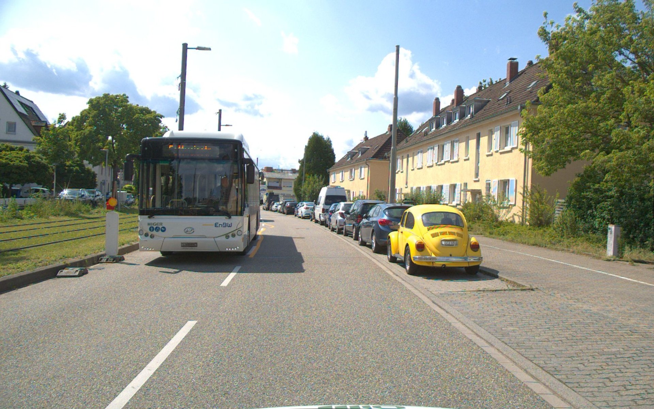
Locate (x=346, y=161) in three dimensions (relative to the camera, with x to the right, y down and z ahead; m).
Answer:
(2.04, -5.33, 78.17)

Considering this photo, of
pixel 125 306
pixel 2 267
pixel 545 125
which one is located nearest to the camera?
pixel 125 306

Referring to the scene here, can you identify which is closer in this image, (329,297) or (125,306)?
(125,306)

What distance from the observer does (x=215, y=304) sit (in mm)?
8368

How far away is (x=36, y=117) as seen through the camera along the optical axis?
73.1 m

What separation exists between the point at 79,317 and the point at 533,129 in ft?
53.1

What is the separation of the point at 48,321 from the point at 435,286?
6.49 metres

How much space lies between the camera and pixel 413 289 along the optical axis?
994 cm

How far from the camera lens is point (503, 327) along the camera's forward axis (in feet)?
22.8

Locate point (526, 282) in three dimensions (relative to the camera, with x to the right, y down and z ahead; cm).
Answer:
(367, 146, 1039)

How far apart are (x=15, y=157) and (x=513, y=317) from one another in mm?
55820

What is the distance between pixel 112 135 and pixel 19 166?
940cm

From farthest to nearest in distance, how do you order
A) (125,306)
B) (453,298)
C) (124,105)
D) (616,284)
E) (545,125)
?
(124,105) > (545,125) > (616,284) > (453,298) > (125,306)

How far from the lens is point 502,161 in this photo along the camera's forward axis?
30560mm

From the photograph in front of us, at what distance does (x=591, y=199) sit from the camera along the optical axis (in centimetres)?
2150

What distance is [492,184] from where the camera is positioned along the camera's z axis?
3174 centimetres

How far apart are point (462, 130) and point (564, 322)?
1190 inches

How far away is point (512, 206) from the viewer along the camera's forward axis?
92.6 ft

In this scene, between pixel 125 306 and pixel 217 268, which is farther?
pixel 217 268

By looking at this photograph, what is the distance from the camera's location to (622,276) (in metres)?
11.7

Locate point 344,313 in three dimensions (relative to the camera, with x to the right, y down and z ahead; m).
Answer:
(0.17, 1.52, 7.82)

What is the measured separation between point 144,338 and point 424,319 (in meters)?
3.55
